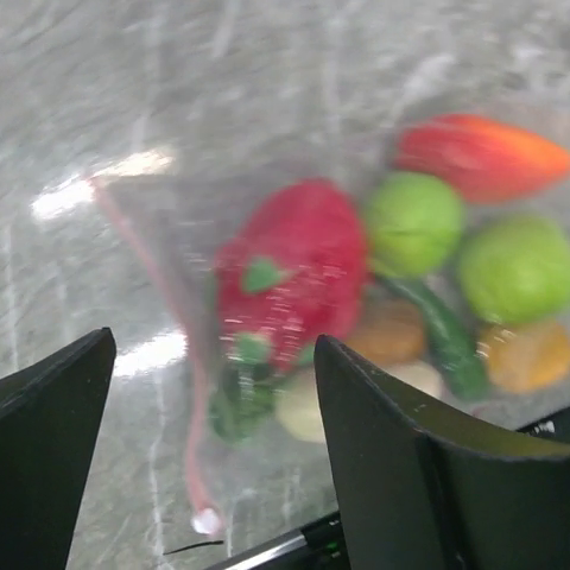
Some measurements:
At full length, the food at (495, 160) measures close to 4 inches.
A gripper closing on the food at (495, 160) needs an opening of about 2 inches.
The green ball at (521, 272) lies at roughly 12 inches from the camera.
